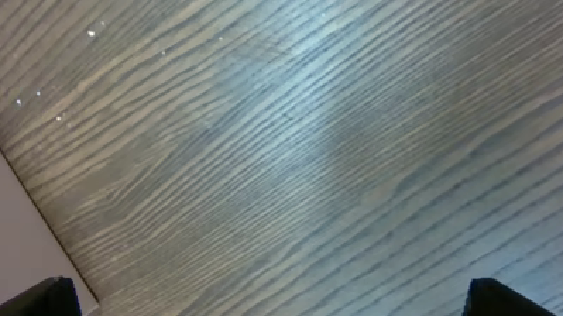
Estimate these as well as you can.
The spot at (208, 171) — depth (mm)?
295

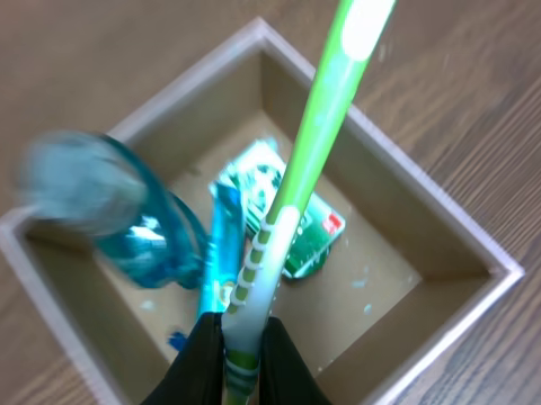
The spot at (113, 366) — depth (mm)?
180

